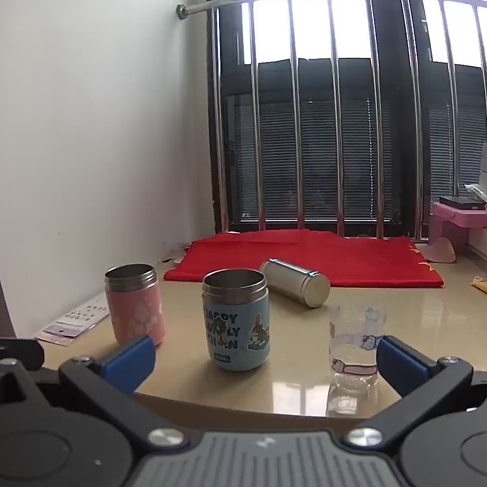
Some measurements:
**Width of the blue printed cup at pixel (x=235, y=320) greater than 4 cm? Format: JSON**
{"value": true}

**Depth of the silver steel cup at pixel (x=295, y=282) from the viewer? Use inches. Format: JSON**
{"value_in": 24}

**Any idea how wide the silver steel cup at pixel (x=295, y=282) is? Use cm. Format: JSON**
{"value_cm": 6}

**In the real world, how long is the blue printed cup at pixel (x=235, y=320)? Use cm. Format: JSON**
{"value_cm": 13}

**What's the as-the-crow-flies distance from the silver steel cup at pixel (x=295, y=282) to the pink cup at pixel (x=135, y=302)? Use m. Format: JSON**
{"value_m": 0.29}

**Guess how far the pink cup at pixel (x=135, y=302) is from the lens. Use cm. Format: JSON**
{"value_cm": 44}

